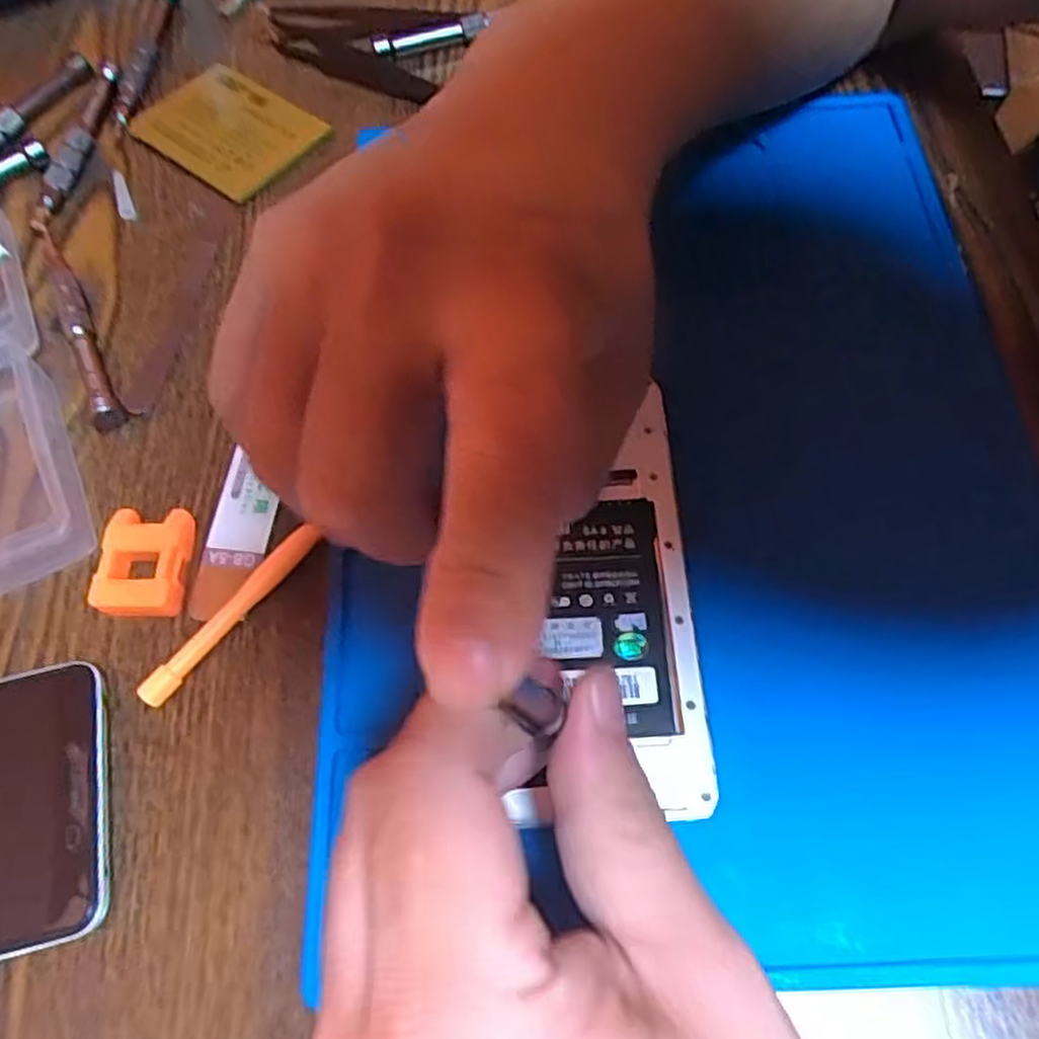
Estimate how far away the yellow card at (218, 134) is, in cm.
33.6
